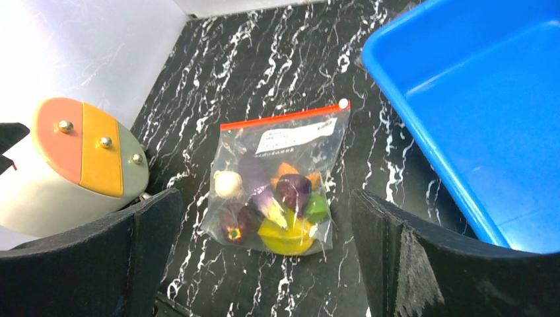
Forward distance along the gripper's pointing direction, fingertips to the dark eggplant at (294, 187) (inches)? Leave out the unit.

5.4

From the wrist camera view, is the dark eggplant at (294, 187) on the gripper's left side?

no

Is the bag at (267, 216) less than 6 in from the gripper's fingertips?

no

